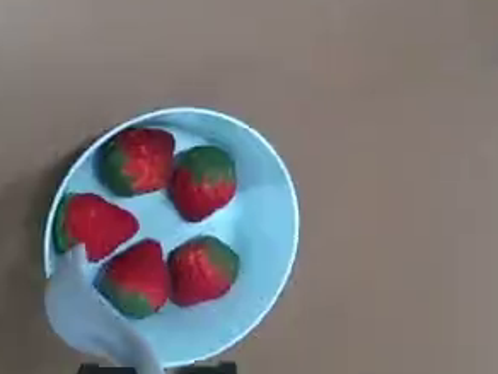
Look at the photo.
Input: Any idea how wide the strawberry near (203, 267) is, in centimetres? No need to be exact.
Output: 4 centimetres or so.
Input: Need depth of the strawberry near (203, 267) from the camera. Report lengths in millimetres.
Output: The strawberry near (203, 267) sits about 319 millimetres away.
